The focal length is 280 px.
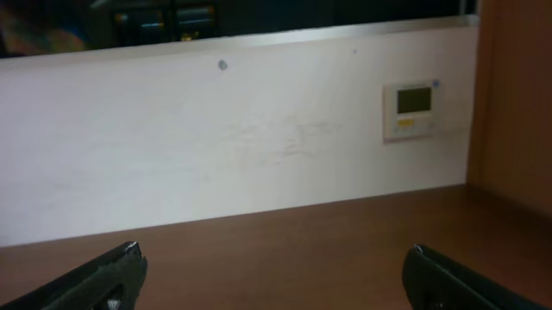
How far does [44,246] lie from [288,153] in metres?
0.56

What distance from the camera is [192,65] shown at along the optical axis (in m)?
0.56

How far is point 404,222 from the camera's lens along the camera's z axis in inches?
21.63

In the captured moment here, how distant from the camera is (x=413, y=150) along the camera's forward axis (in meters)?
0.66

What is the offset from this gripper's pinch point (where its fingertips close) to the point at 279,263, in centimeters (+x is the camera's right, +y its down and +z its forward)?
(0.9, 14.7, 36.8)

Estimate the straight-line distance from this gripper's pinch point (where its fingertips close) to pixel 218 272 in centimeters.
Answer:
40.7

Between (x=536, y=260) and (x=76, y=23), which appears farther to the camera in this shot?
(x=76, y=23)

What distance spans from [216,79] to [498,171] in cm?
65.5

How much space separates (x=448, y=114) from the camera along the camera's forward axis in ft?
2.10

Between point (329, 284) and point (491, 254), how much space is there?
0.864 ft

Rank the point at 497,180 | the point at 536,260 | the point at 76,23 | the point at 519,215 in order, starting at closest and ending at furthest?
the point at 536,260, the point at 519,215, the point at 76,23, the point at 497,180

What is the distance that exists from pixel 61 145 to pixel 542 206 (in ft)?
3.17

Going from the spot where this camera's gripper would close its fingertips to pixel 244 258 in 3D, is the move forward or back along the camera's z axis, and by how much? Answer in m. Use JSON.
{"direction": "forward", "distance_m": 0.392}

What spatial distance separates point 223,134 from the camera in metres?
0.60

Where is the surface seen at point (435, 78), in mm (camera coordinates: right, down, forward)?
(360, -168, 619)

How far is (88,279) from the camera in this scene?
0.07 m

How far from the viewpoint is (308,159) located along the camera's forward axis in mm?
635

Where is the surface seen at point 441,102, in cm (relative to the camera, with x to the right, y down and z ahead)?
(37.9, -11.6, 62.7)

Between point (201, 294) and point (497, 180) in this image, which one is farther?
point (497, 180)

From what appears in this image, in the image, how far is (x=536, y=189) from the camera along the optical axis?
545 mm

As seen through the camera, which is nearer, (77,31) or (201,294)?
(201,294)

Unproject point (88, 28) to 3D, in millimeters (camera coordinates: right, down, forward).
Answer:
(-389, -264, 583)

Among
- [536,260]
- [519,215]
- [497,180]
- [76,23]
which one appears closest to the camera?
[536,260]

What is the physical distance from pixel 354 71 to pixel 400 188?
0.30m

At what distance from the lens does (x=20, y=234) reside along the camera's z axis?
608mm

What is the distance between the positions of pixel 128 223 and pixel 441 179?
0.75m

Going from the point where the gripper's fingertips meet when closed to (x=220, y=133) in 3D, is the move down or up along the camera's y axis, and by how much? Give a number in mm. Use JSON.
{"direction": "up", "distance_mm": 78}
